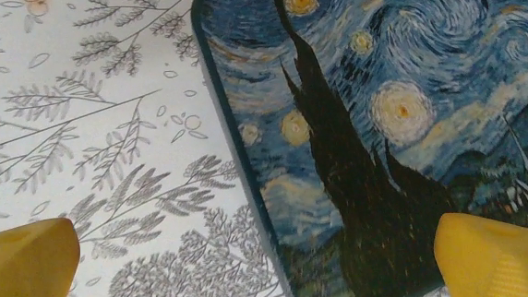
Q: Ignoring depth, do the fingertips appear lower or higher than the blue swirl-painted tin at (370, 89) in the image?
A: lower
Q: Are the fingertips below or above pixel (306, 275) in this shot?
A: above
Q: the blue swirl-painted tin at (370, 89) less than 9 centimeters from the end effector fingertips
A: yes
